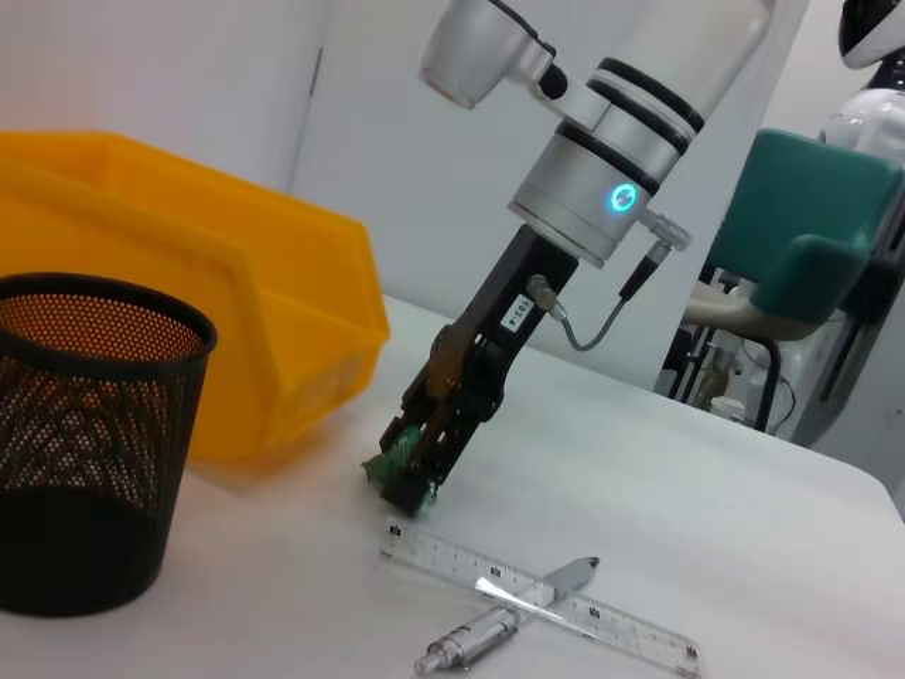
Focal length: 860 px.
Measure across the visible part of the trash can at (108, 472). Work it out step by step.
Actual span ≈ 12.7 cm
Opposite edges: (108, 279), (108, 608)
Span in pixels = 608 − 279 = 329 px
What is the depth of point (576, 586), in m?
0.429
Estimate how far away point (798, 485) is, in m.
0.670
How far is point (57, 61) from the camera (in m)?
0.503
